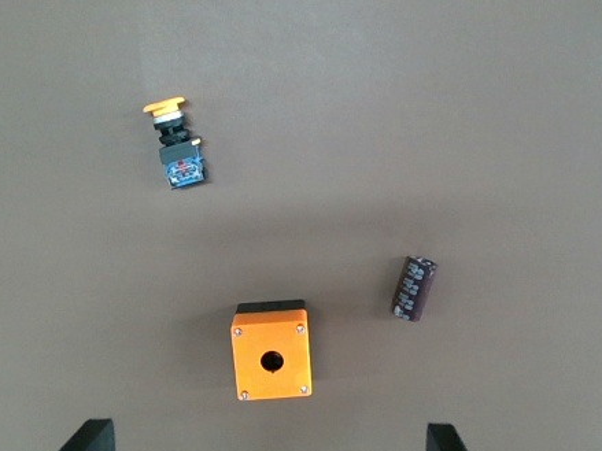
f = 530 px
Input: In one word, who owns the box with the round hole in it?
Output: Unknown
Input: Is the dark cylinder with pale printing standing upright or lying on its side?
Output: Lying on its side
Input: How far does the point located at <413, 285> sit from the orange-capped button located at <177, 148>, in inches? Reply in plain English.
Output: roughly 10.3 inches
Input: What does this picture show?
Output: A plain grey-brown surface seen from above holds an orange box with a round hole, a dark cylinder with pale printing and a blue and black part with a yellow cap, with two dark gripper tips at the bottom edge.
Input: Camera distance of the orange box located at <273, 352>, in inches? Reply in plain English.
Output: 20.2 inches.
